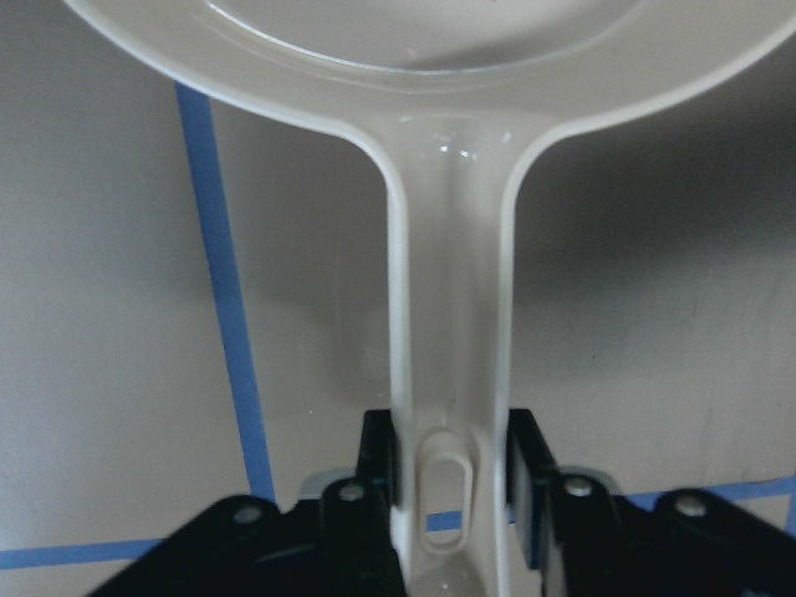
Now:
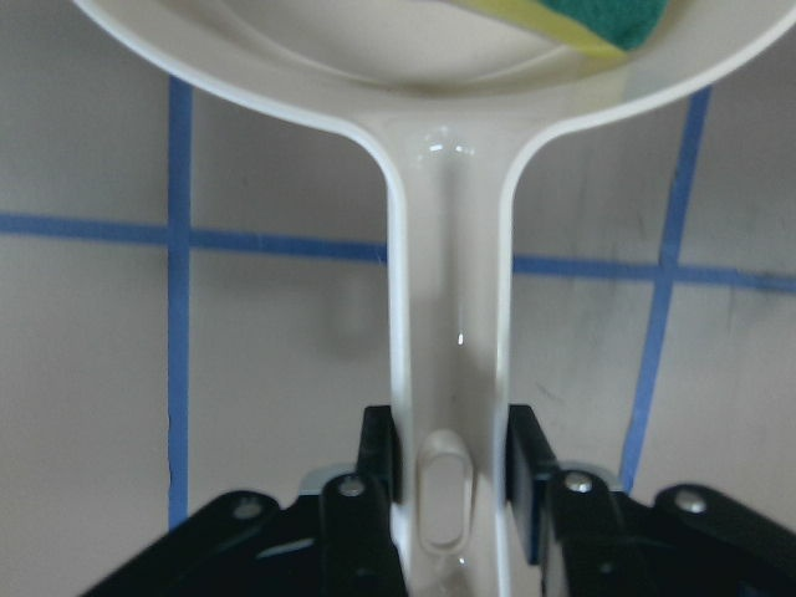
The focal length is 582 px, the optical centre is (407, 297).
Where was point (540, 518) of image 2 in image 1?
on the gripper
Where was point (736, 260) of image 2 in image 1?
out of view
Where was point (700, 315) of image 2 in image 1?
out of view
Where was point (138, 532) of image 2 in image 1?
out of view
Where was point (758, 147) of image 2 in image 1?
out of view
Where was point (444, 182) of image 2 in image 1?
moved
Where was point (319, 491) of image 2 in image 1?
on the gripper
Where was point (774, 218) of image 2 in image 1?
out of view
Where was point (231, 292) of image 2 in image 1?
hidden
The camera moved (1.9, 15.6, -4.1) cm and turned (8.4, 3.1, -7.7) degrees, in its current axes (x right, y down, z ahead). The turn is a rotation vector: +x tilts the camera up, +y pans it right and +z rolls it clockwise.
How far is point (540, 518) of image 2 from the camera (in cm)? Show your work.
Same point in image 1: it moves with the camera, so can't triangulate
Depth ≈ 11.8 cm
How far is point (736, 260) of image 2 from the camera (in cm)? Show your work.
Same point in image 1: out of view, so can't triangulate
Depth ≈ 29.5 cm
